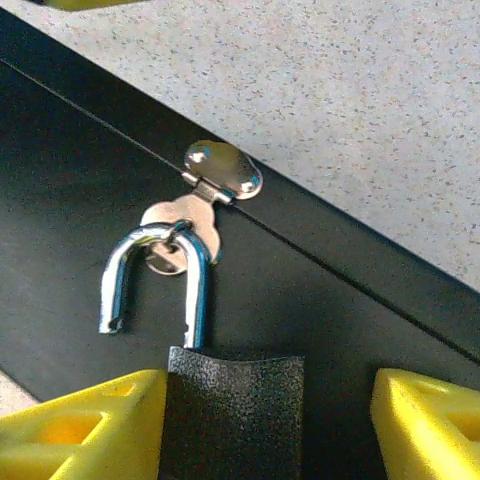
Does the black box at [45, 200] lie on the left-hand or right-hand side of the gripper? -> left
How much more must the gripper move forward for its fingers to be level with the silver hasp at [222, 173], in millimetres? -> 33
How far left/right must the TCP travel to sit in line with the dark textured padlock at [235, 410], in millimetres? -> 8 left
